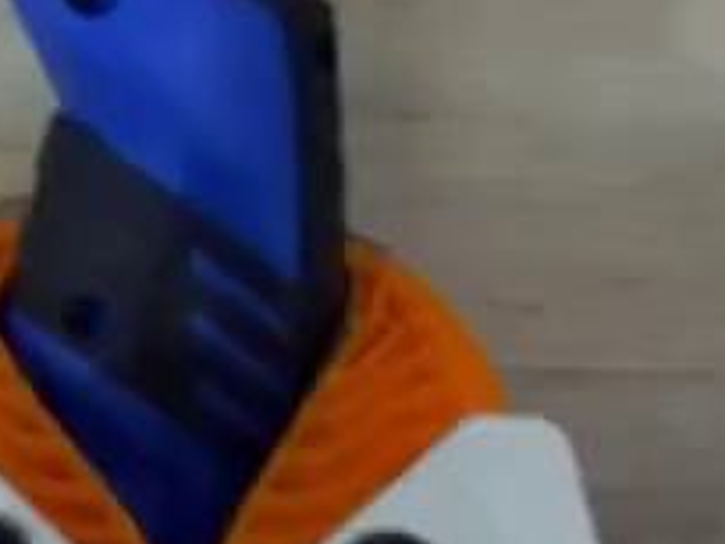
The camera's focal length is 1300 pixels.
- Q: distance between the spot at (723, 58) and the spot at (104, 304)?
a. 10.5 centimetres b. 5.5 centimetres c. 2.8 centimetres
- a. 10.5 centimetres
- Depth reading at the spot at (104, 304)?
a. 30.7 centimetres b. 17.0 centimetres
- b. 17.0 centimetres
- closer one? the spot at (623, 197) / the spot at (76, 190)
a. the spot at (623, 197) b. the spot at (76, 190)
- b. the spot at (76, 190)
